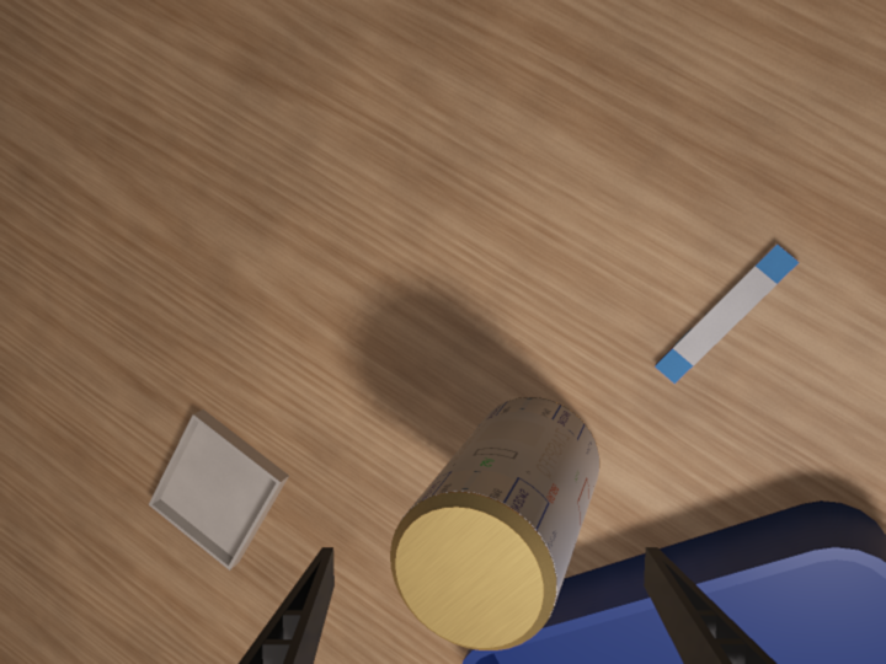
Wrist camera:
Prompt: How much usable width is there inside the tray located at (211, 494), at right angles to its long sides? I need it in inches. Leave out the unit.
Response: 2.5

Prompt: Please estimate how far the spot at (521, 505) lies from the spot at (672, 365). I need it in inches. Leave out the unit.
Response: 4.7

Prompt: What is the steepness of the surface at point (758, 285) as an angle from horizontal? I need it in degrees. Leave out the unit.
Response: 0

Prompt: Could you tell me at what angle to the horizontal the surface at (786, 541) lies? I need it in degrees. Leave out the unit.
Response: 90

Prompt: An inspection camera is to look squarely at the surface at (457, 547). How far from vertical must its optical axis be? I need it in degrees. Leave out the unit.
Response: 0

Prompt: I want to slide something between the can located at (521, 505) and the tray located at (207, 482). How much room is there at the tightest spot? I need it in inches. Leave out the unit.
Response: 4.7

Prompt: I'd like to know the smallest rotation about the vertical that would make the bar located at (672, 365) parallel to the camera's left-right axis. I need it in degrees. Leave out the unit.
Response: 52

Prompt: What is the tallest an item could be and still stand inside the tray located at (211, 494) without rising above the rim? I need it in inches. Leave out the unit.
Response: 0.3

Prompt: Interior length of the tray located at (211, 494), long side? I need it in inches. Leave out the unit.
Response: 2.9

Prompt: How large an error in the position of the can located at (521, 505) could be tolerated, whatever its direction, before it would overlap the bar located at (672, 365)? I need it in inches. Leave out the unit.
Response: 1.8

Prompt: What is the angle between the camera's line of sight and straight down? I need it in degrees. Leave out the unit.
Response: 24

